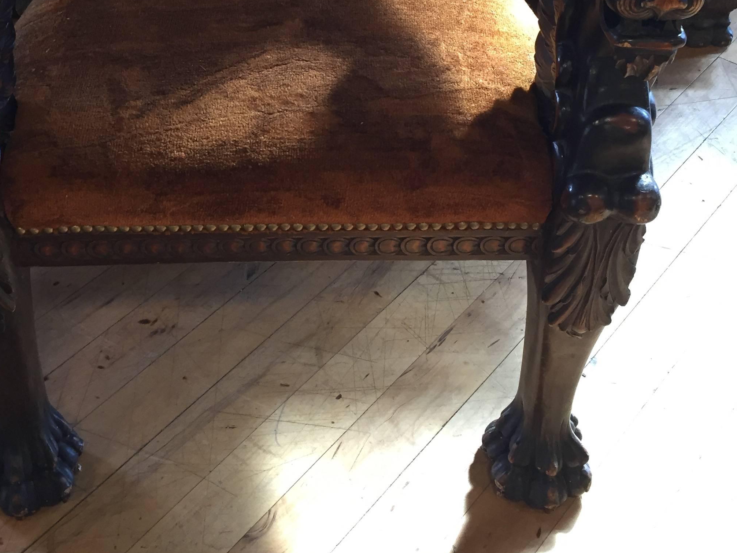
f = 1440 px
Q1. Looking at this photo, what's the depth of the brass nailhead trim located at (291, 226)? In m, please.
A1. 1.41 metres

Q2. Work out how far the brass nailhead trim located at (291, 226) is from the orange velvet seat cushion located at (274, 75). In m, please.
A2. 0.15 metres

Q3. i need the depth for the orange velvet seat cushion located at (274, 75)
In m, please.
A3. 1.45 metres

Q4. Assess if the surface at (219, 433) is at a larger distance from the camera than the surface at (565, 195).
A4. Yes

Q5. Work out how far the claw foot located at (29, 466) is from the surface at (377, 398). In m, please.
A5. 0.43 metres

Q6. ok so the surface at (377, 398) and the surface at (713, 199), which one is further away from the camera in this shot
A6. The surface at (713, 199)

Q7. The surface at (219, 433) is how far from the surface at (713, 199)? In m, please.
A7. 0.84 metres

